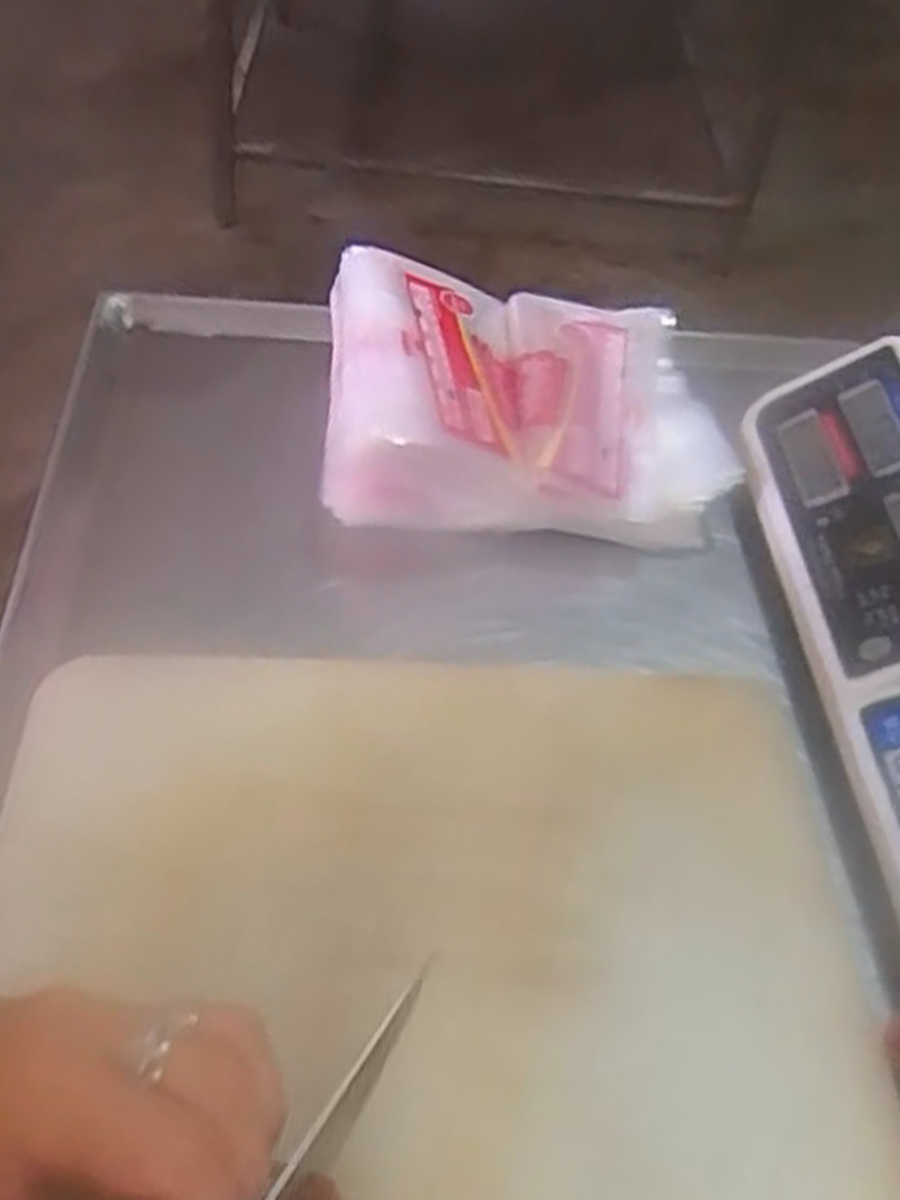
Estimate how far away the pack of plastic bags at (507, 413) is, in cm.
57.8
